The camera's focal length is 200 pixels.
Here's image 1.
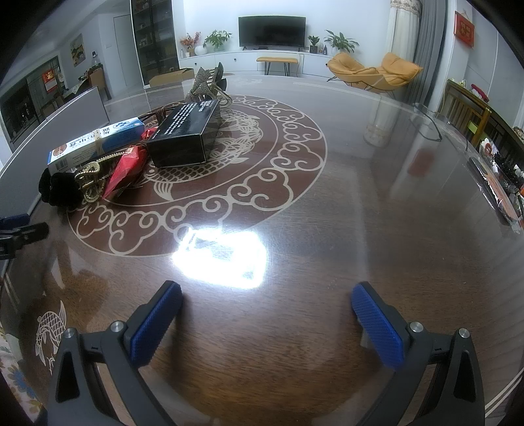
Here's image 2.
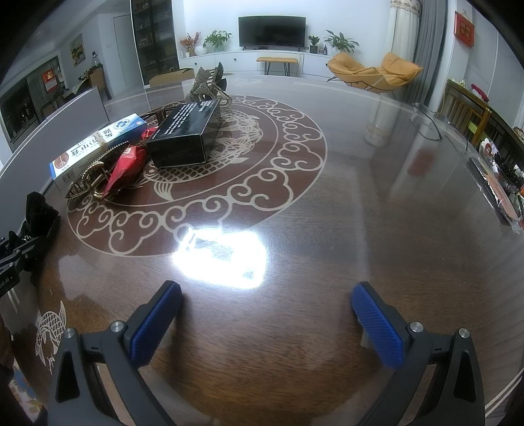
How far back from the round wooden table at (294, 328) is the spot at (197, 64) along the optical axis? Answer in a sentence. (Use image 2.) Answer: The difference in camera distance, the spot at (197, 64) minus the round wooden table at (294, 328), is 1.984 m.
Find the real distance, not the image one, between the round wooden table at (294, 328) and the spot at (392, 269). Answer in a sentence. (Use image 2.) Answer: A straight line from the round wooden table at (294, 328) to the spot at (392, 269) would be 0.087 m long.
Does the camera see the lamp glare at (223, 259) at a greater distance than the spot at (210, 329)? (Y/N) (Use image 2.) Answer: Y.
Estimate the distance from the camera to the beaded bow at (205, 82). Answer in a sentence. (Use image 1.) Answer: In camera coordinates, the beaded bow at (205, 82) has a depth of 0.234 m.
